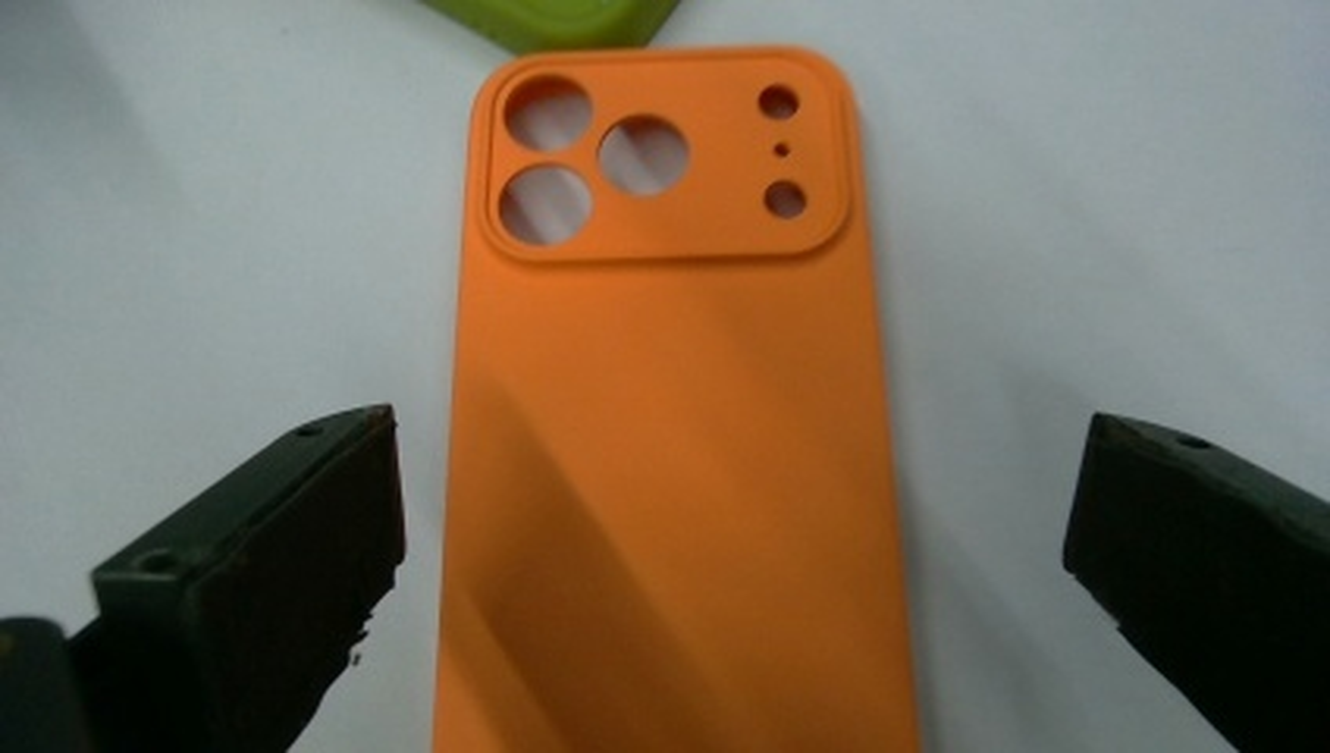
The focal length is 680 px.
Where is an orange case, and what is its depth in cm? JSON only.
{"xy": [675, 437], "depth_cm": 11.3}
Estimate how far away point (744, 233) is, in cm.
12.0
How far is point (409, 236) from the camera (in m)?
0.138
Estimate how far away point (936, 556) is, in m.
0.119
